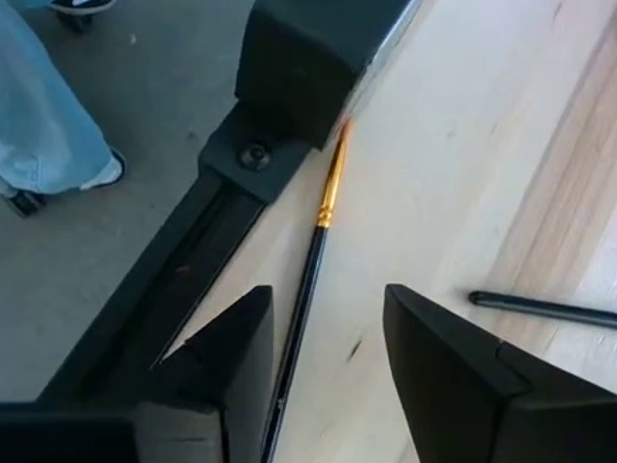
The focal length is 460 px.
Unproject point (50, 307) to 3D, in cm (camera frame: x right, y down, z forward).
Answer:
(-42.8, 12.7, 74.9)

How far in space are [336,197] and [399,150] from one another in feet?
0.082

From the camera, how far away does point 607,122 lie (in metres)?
0.157

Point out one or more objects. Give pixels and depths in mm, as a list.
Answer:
- black block (319, 43): 85 mm
- gold-ferruled paintbrush (319, 255): 127 mm

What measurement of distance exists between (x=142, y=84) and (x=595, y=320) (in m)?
0.847

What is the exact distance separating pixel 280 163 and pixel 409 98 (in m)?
0.047

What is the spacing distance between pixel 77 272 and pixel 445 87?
0.766 metres

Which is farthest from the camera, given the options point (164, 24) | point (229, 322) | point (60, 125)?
point (164, 24)

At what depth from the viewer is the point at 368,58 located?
0.086m

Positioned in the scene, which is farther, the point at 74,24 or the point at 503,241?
the point at 74,24

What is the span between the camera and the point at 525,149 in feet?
0.486

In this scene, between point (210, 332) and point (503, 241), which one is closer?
point (210, 332)

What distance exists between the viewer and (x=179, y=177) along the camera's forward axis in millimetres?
825

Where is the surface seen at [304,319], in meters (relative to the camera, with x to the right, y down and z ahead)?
(-0.001, 0.024, 0.125)

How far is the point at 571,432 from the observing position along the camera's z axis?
46 millimetres

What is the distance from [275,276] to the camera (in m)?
0.126

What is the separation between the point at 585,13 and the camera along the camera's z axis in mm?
161

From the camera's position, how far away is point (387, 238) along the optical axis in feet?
0.440
